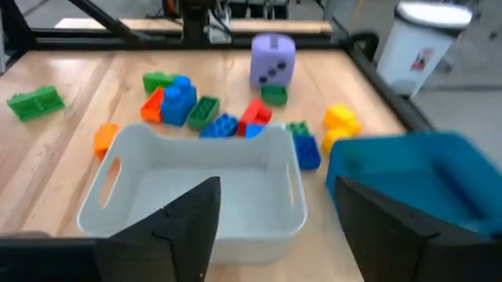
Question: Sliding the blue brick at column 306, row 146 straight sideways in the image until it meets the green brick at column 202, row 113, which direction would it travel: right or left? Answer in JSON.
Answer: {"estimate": "left"}

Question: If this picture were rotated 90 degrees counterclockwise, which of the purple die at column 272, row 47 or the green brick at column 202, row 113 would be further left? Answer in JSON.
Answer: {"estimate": "the purple die"}

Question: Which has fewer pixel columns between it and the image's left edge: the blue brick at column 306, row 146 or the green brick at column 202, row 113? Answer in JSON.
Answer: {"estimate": "the green brick"}

